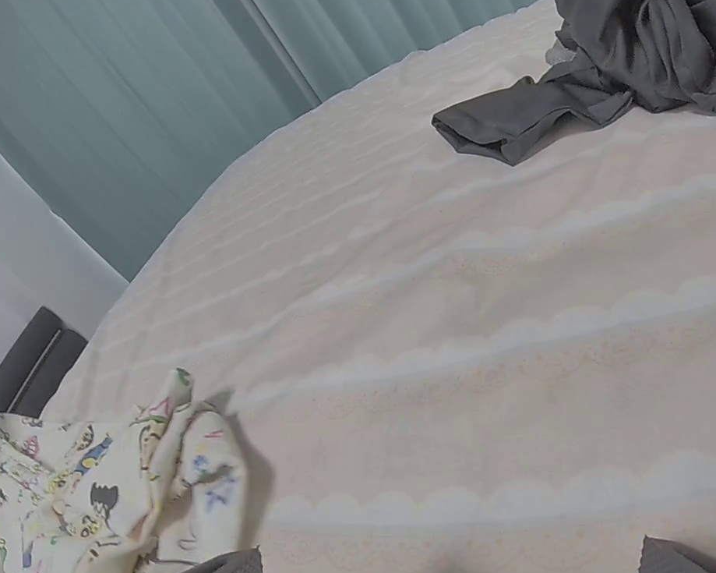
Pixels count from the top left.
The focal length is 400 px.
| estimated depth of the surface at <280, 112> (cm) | 161.4 |
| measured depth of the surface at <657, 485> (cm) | 9.5 |
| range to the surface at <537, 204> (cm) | 23.6 |
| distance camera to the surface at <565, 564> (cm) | 9.6 |
